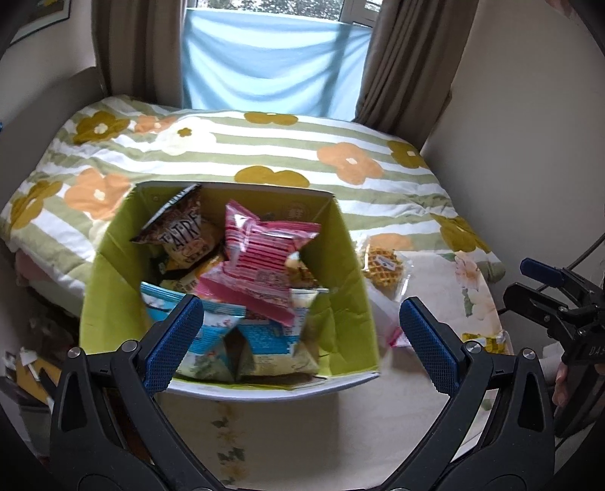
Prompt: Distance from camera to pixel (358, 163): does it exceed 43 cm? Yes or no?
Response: yes

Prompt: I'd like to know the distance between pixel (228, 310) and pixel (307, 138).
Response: Looks like 90.7 cm.

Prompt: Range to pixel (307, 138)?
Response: I'd estimate 97.5 cm.

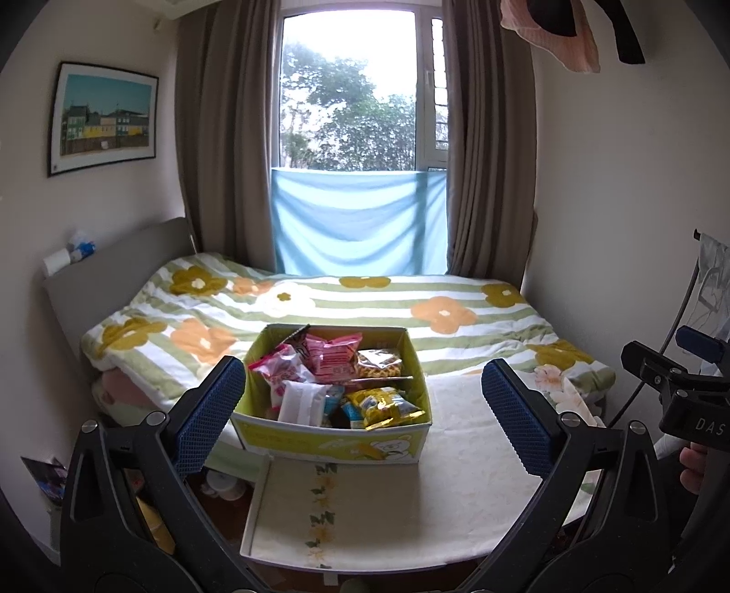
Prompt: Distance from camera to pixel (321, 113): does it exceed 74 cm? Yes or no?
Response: yes

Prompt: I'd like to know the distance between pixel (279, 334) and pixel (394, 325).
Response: Looks like 63.6 cm.

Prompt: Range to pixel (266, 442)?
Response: I'd estimate 36.2 cm.

